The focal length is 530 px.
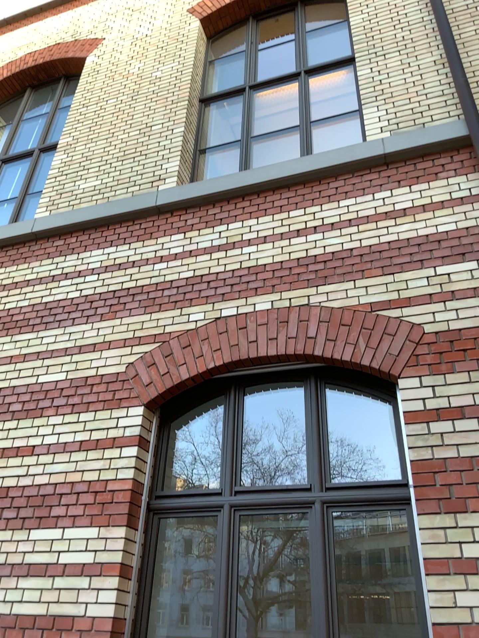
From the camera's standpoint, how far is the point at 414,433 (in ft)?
9.98

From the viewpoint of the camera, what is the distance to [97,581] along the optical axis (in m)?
3.11

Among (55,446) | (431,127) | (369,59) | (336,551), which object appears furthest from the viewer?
(369,59)

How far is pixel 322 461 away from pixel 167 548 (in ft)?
4.53

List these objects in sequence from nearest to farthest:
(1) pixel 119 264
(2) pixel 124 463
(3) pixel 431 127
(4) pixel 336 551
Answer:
(4) pixel 336 551, (2) pixel 124 463, (3) pixel 431 127, (1) pixel 119 264

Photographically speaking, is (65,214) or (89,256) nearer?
(89,256)

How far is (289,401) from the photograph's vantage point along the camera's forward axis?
4664 mm

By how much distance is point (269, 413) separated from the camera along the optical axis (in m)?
4.66

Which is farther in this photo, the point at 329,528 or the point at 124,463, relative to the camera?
the point at 124,463

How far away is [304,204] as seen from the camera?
13.7 feet

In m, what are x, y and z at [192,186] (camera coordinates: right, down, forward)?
(-0.40, -1.09, 4.61)

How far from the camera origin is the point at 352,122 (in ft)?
15.1

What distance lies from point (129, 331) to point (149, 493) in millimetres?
1209

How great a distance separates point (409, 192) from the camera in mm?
3898

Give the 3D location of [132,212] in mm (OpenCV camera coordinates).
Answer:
(-953, -903, 4754)

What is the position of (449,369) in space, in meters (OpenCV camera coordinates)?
(1.23, 0.33, 3.09)

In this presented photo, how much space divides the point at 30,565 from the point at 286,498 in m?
1.64

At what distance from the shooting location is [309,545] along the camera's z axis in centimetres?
308

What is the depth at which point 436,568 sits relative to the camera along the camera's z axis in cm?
262

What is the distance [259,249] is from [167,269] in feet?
2.56

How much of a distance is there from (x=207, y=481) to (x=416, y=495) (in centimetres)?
177

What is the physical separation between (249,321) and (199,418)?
3.12ft

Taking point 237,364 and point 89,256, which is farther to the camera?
point 89,256
